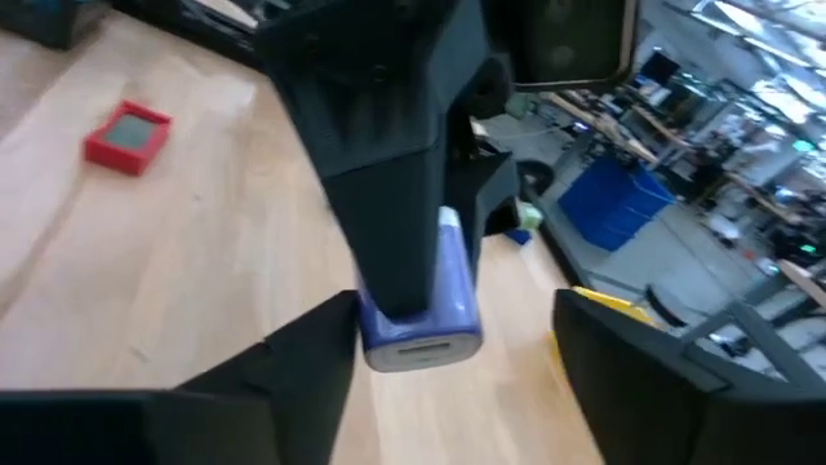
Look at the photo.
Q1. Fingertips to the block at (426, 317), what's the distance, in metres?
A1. 0.018

